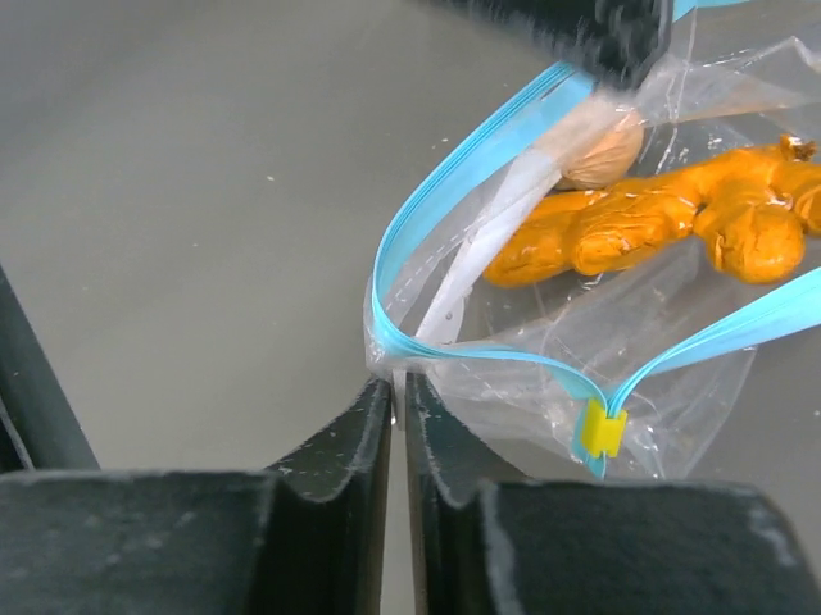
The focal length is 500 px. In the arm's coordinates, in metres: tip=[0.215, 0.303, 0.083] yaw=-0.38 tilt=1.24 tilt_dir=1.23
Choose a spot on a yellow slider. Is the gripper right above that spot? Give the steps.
Yellow slider: at (599, 432)
Spot straight below the gripper: (397, 379)
Offset right in the picture: about 0.056 m
Offset up in the picture: about -0.016 m
Picture right, in the arm's axes = (cos(yaw), sin(yaw)) = (cos(-0.38), sin(-0.38)) = (0.929, -0.371)
Picture up, in the arm's axes = (-sin(yaw), cos(yaw)) = (0.371, 0.929)
Move = offset right * picture right + offset up * picture up = 0.056 * (0.929, -0.371) + (-0.016) * (0.371, 0.929) = (0.046, -0.036) m
Target = tip + move = (0.215, 0.303) + (0.046, -0.036) = (0.261, 0.267) m
Distance to move = sqrt(0.046^2 + (-0.036)^2) = 0.058 m
Lined up (within 0.02 m)? 0.058 >= 0.02, so no
